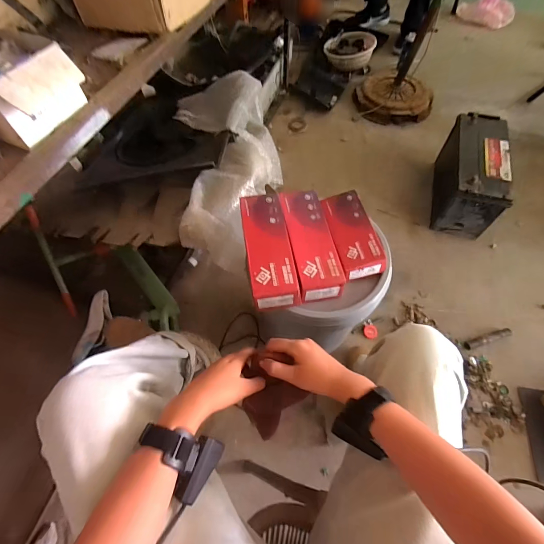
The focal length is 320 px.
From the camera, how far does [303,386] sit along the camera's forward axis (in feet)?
1.380

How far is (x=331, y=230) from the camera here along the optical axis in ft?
2.092

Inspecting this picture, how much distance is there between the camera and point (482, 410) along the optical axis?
84.7 centimetres

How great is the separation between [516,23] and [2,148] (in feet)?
8.322

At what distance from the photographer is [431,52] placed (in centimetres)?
166.7

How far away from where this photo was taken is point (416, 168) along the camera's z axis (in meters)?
1.291

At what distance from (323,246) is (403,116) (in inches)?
45.33

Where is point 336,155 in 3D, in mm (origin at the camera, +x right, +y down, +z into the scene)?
(275, -499, 1356)

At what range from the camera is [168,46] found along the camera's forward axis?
70.5cm

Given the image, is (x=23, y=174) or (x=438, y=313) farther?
(x=438, y=313)

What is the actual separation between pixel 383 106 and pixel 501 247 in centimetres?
76.9

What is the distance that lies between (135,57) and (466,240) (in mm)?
1121

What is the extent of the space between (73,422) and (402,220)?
1132 mm

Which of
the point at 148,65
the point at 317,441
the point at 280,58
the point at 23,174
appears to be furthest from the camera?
the point at 280,58

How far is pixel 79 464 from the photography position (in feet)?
1.097

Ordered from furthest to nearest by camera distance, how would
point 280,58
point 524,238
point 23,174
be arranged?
1. point 280,58
2. point 524,238
3. point 23,174

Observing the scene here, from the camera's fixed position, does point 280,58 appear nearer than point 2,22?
No

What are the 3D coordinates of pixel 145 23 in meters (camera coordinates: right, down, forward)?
(-0.282, -0.553, 0.707)

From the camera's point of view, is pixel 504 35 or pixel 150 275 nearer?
pixel 150 275

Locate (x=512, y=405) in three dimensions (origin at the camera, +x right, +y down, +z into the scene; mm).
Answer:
(641, 356, 846)

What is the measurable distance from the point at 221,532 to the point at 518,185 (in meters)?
1.424

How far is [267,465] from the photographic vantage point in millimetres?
801

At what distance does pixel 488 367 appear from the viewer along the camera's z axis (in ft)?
2.946
